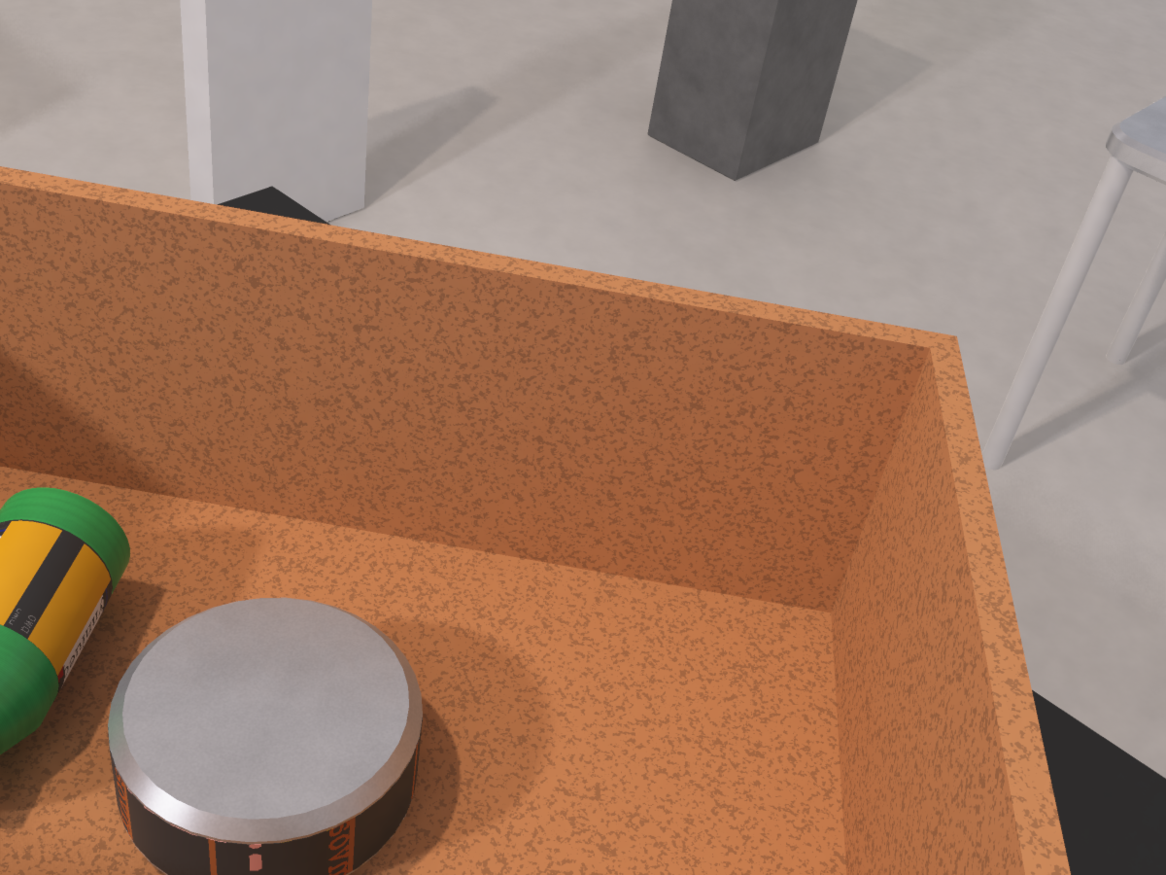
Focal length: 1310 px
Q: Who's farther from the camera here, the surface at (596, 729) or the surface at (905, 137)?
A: The surface at (905, 137).
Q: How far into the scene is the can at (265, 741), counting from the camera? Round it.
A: 0.4 m.
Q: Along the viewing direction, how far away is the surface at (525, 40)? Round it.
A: 2.5 m.
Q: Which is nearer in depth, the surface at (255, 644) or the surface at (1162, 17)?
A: The surface at (255, 644).
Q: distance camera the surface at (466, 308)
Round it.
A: 0.4 m.
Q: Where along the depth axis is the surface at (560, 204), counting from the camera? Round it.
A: 2.0 m.
